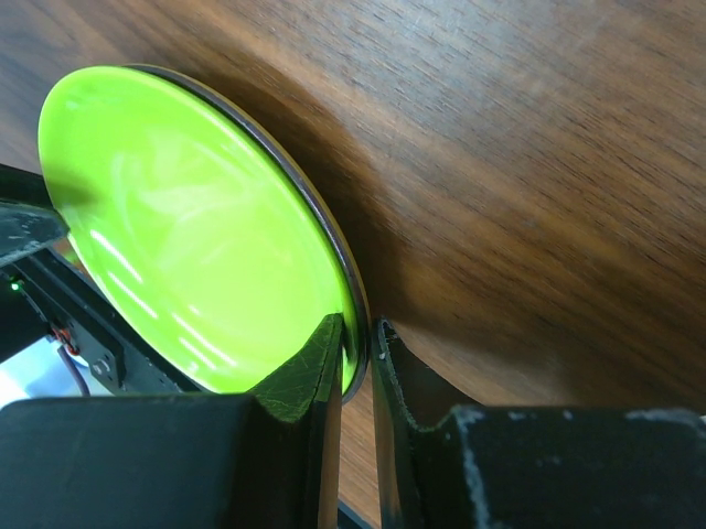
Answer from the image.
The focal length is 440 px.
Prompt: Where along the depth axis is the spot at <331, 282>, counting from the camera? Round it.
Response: approx. 14 cm

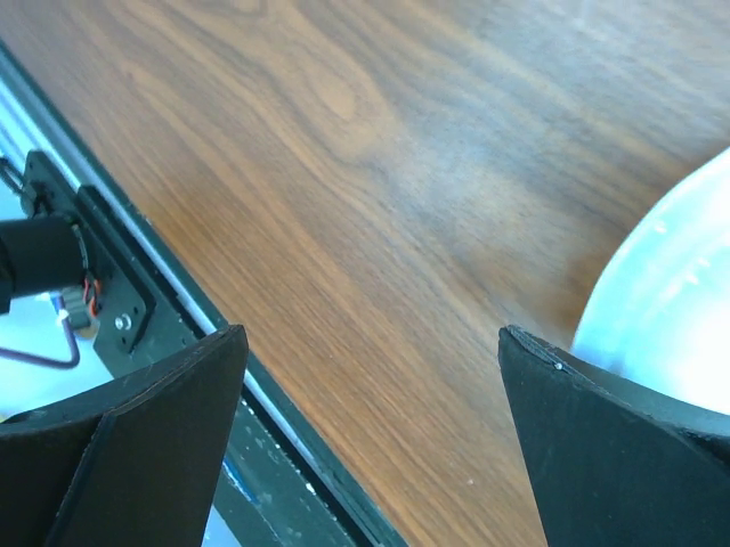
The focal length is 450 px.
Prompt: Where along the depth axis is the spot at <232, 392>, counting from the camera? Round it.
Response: approx. 13 cm

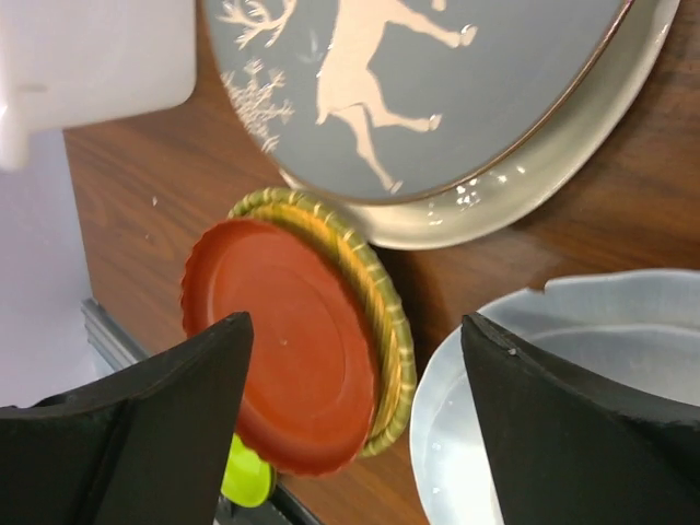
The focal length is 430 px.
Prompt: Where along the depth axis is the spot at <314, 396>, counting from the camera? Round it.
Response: approx. 28 cm

